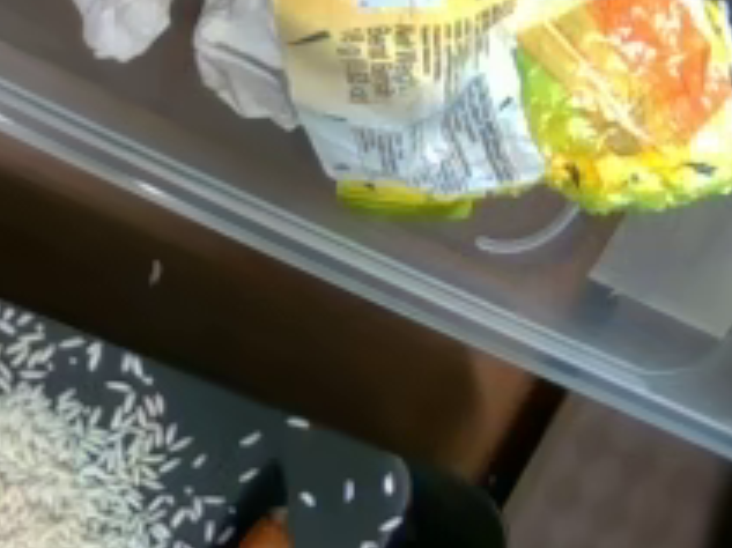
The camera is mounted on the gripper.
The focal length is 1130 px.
Looking through the camera, the spot at pixel x=671, y=5 is about 263mm away.
The depth of the spot at pixel x=442, y=497 exceeds that of the spot at pixel x=8, y=338 by 46mm.
Of the pair the spot at pixel x=556, y=5 and the spot at pixel x=185, y=539, the one farther out is the spot at pixel x=185, y=539.
The distance between the lens and the spot at pixel x=695, y=254 is 298mm.
In this image, the depth of the spot at pixel x=78, y=417 is roughly 293mm.
